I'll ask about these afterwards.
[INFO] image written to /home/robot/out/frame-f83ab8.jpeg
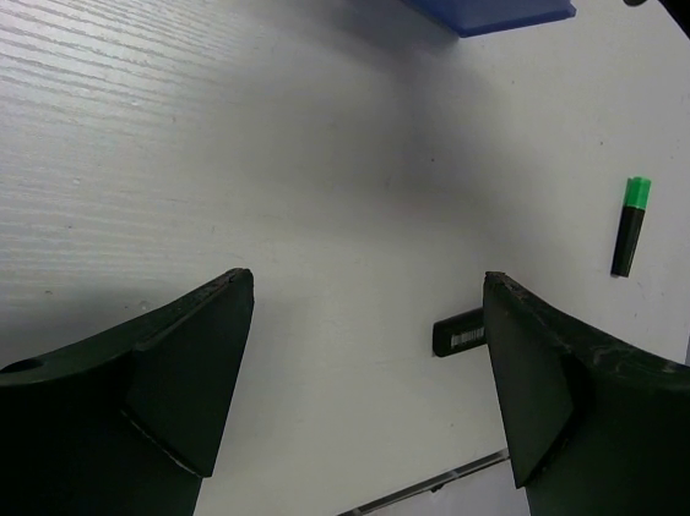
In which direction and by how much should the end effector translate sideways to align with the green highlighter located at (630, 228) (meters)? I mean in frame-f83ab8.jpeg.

Best guess: 0.261 m to the right.

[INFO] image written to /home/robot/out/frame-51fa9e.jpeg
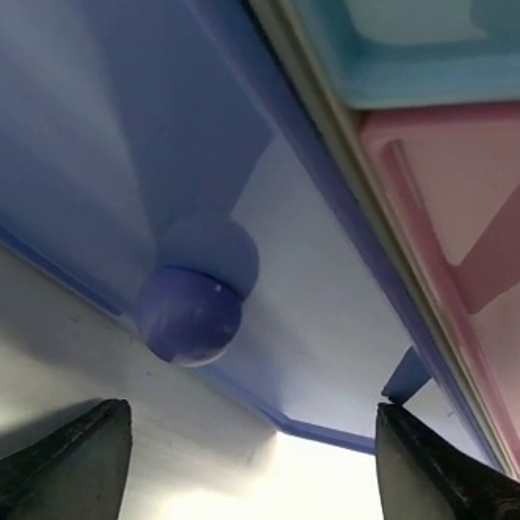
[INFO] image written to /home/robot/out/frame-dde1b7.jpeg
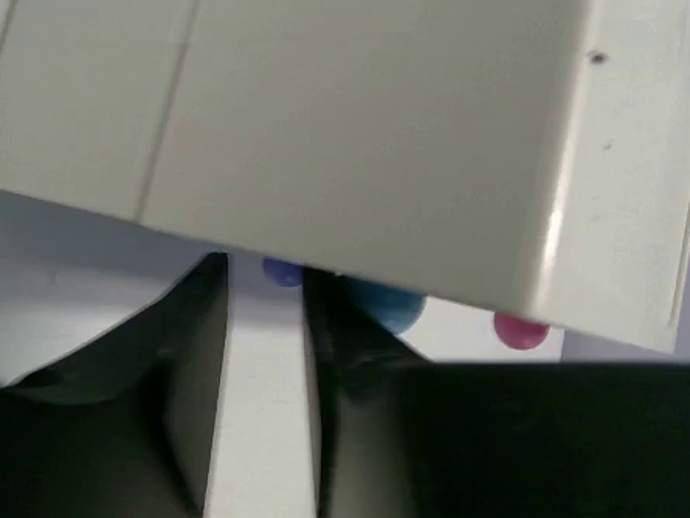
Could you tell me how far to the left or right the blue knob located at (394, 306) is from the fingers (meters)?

0.028 m to the right.

